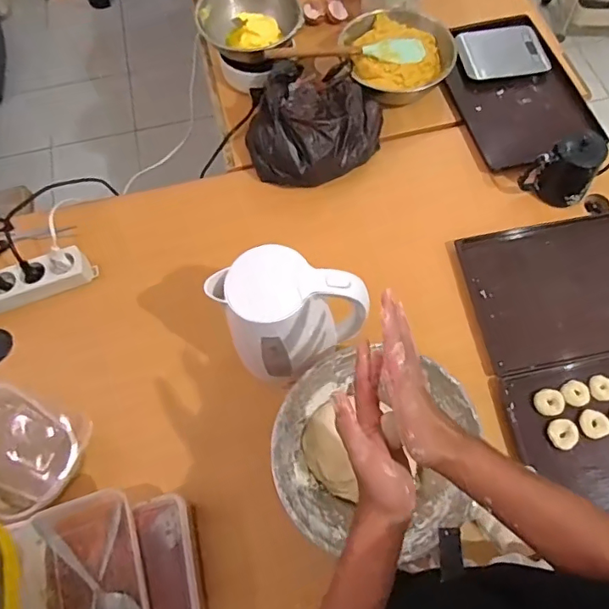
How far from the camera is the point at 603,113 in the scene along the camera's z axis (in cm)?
181.5

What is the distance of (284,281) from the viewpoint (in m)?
0.626

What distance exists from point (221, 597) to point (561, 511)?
480 millimetres

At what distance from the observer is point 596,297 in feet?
2.658

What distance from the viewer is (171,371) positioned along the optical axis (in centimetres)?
81.5

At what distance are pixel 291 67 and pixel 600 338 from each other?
70.1 cm

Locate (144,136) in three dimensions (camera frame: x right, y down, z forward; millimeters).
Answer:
(-536, -578, 1819)

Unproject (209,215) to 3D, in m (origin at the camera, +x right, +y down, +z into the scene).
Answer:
(-0.156, -0.152, 0.888)

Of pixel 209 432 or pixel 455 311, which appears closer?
pixel 209 432

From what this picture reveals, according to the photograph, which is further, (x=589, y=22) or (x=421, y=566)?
(x=589, y=22)

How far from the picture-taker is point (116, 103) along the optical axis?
1.887 metres

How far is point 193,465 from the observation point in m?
0.758

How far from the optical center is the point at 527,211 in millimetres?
865

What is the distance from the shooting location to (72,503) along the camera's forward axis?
2.097ft

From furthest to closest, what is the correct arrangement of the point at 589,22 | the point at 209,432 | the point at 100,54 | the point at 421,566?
the point at 100,54 → the point at 589,22 → the point at 209,432 → the point at 421,566

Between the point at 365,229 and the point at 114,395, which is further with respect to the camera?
the point at 365,229

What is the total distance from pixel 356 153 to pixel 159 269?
1.265 ft

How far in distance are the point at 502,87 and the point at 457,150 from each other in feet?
0.637

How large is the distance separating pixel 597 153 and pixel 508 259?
0.215m

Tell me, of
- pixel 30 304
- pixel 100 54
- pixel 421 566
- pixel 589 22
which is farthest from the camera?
pixel 100 54

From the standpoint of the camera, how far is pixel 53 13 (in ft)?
6.865

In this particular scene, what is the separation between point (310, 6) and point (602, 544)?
1087mm

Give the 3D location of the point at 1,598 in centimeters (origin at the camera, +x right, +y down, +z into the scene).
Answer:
(-31.0, 30.4, 58.4)
